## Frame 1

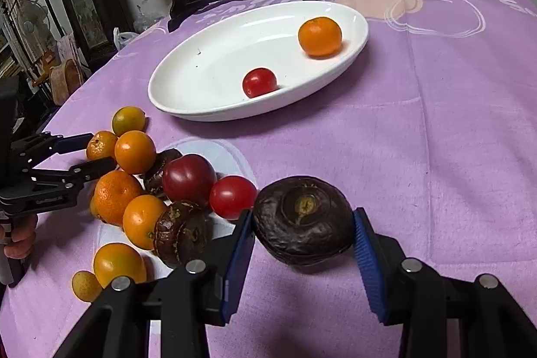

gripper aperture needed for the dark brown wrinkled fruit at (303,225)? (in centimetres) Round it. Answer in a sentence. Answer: The dark brown wrinkled fruit at (303,225) measures 4 cm across.
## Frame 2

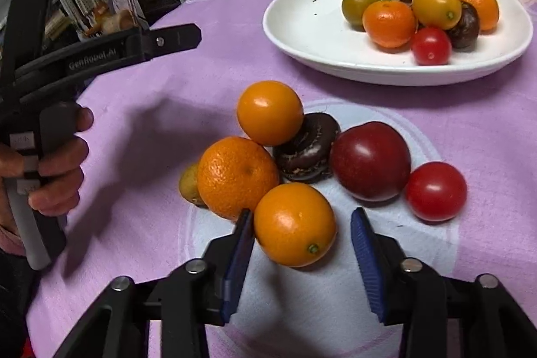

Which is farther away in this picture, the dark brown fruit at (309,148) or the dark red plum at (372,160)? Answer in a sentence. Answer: Of the dark brown fruit at (309,148) and the dark red plum at (372,160), the one sitting further away is the dark brown fruit.
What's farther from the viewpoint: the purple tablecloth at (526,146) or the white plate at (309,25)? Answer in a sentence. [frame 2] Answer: Of the purple tablecloth at (526,146) and the white plate at (309,25), the more distant from the viewpoint is the white plate.
